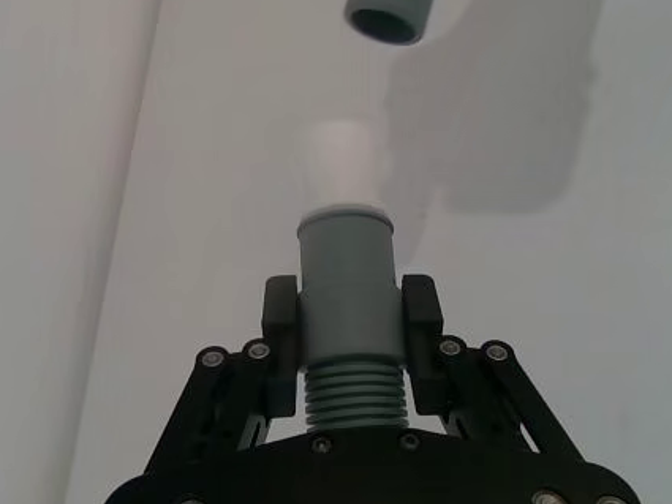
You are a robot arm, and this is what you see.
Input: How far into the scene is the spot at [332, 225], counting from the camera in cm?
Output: 15.9
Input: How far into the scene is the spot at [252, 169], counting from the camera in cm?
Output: 35.2
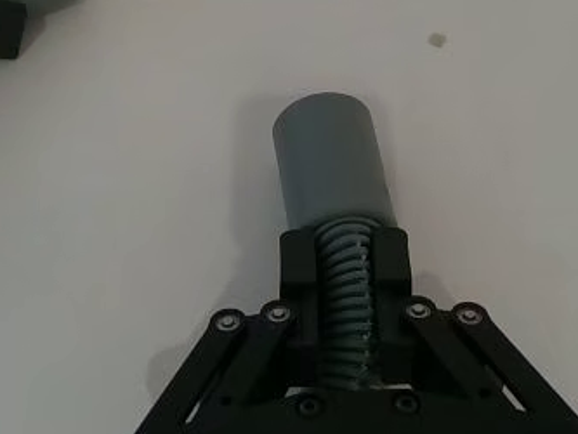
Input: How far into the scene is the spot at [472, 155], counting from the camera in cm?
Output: 19.4
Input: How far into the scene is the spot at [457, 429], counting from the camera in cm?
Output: 10.9
